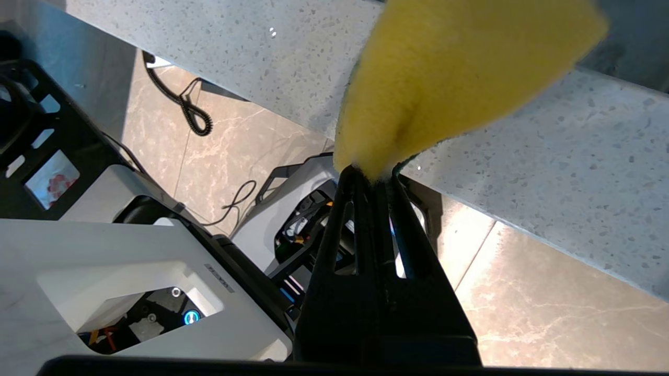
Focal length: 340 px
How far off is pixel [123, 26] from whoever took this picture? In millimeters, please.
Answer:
319 millimeters
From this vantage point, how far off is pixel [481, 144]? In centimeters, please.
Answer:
21.1 centimeters
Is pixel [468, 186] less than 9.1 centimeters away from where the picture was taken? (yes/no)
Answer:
no
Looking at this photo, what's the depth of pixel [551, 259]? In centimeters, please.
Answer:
96.7 centimeters
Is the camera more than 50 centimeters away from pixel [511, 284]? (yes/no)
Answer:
yes
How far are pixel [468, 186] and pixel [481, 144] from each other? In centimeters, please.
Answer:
2.7 centimeters
